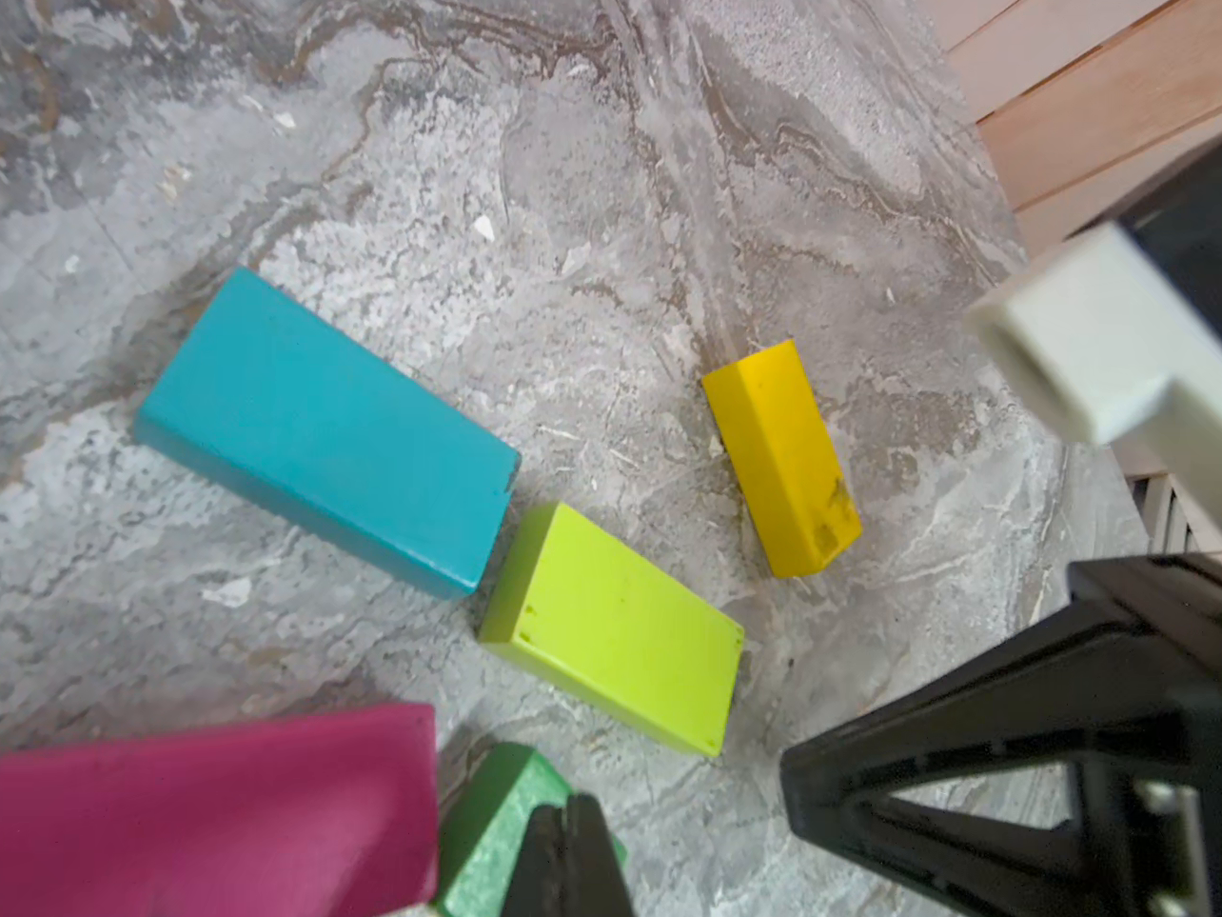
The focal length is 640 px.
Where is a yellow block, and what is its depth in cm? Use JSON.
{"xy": [762, 399], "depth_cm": 17.6}
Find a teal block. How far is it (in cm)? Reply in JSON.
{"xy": [280, 408], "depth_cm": 10.3}
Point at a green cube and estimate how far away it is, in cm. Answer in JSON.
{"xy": [515, 785], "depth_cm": 11.6}
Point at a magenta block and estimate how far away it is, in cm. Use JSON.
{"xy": [153, 864], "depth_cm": 8.3}
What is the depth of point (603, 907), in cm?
7.2
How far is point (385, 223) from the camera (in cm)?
13.7
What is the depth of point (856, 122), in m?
0.283
